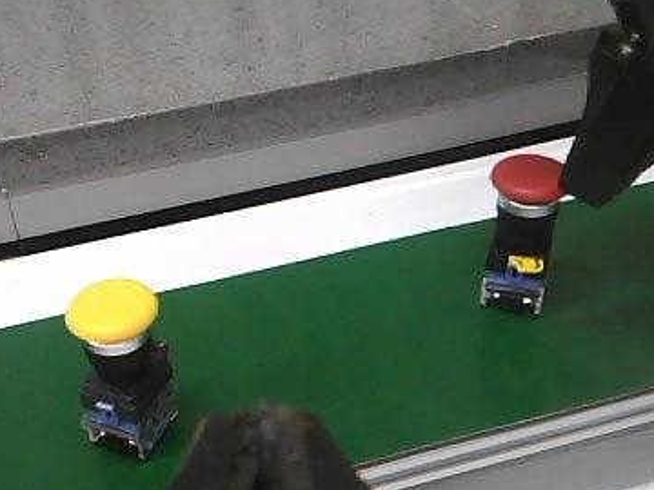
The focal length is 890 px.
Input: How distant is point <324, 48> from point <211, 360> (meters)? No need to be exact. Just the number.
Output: 0.31
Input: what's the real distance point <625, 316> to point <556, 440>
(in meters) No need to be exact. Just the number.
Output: 0.08
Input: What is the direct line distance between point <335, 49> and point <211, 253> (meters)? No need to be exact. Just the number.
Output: 0.18
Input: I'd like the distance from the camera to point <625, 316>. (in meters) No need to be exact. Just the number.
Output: 0.46
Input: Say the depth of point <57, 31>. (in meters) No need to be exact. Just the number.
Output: 0.71
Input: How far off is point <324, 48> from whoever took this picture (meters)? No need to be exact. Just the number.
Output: 0.67
